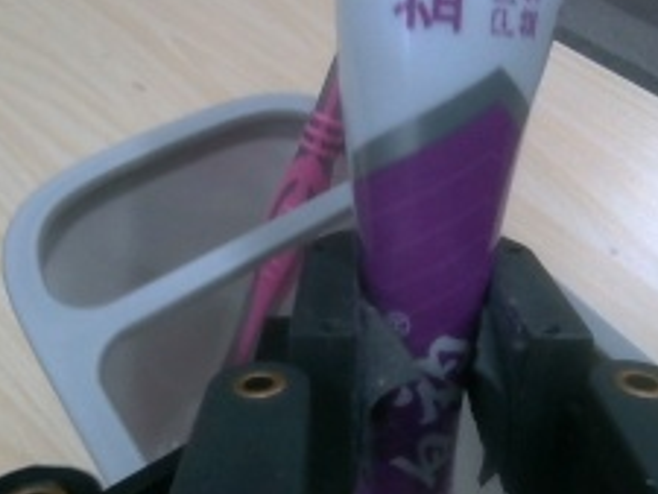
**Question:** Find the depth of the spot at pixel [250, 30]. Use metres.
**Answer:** 0.353 m

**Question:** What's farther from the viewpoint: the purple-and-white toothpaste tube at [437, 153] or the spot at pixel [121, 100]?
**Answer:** The spot at pixel [121, 100]

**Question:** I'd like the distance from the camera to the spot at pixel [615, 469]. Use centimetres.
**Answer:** 6.0 cm

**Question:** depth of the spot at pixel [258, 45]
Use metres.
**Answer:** 0.346 m

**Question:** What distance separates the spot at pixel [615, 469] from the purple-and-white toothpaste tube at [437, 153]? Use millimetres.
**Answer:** 40 mm

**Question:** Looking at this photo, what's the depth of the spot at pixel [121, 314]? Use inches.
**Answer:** 4.1 in

